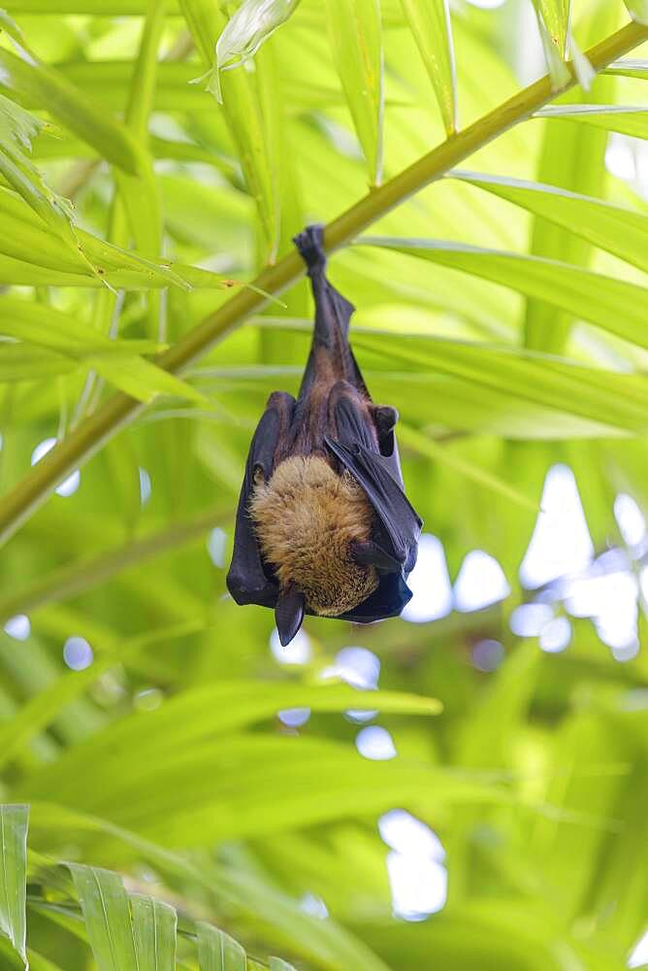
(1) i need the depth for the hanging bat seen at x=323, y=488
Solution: 118.7 cm
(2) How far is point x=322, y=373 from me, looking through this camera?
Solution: 117.6 cm
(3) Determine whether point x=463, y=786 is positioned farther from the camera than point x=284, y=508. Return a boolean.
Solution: true
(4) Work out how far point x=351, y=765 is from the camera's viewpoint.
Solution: 137.9 cm
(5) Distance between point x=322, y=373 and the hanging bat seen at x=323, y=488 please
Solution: 8.1 cm
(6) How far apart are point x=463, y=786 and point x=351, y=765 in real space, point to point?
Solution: 9.3 cm
